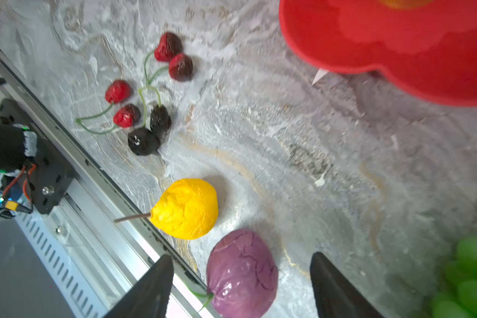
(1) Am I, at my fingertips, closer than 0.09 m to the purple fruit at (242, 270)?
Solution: Yes.
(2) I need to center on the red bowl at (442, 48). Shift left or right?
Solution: Right.
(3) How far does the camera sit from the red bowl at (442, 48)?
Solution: 0.144 m.
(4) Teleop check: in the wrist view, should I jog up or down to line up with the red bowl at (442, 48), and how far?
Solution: 0.094 m up.
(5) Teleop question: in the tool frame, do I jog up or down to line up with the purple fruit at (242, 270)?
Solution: Down.
